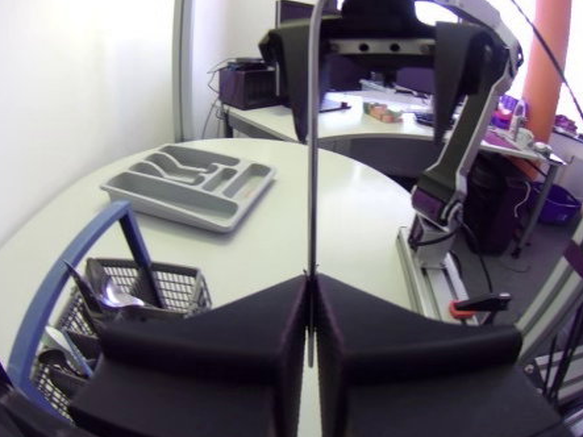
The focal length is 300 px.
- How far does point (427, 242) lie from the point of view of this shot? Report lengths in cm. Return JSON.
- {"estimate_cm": 44}
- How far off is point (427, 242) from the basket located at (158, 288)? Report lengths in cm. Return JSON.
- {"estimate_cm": 40}
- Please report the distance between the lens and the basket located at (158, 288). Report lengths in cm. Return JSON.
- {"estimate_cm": 34}
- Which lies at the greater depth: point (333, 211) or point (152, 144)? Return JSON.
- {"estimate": "point (152, 144)"}
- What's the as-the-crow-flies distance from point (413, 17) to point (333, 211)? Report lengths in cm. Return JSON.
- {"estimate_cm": 53}
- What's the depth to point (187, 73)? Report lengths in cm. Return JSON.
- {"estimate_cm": 89}
